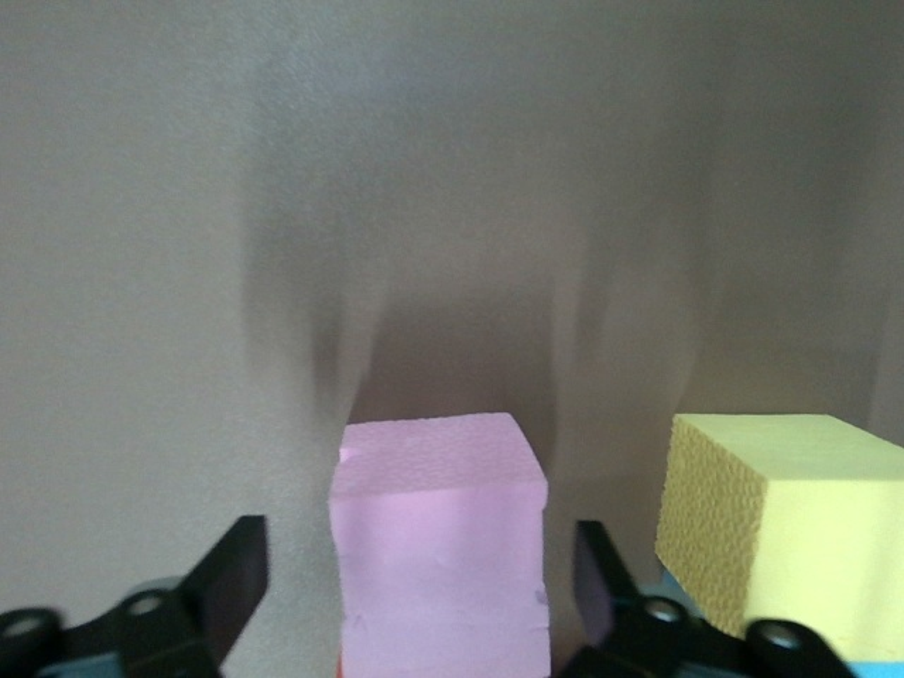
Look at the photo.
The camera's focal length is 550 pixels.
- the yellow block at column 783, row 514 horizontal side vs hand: Right.
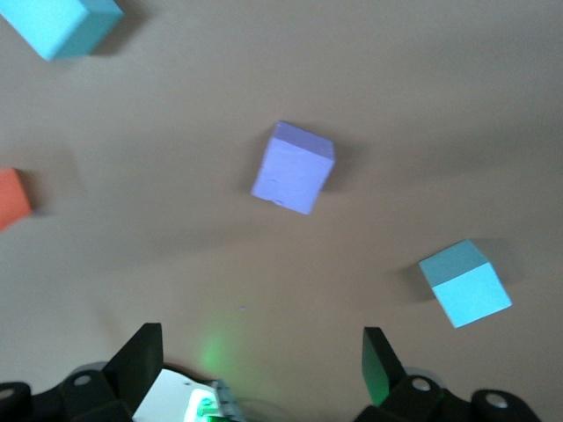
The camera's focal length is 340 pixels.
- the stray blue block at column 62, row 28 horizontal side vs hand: Left.
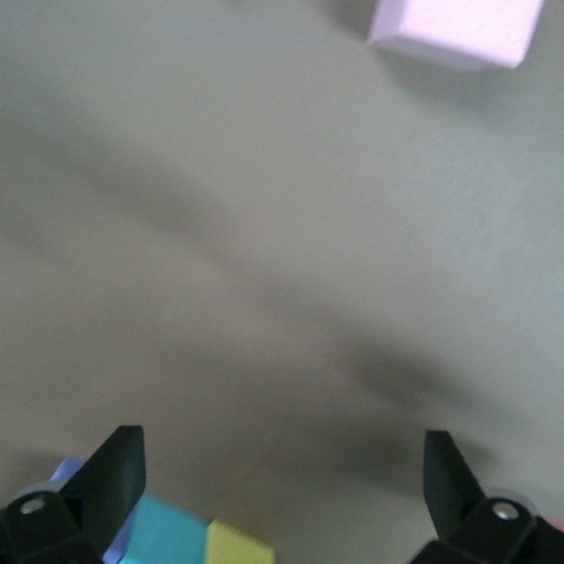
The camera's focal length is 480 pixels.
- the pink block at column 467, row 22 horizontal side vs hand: Right.
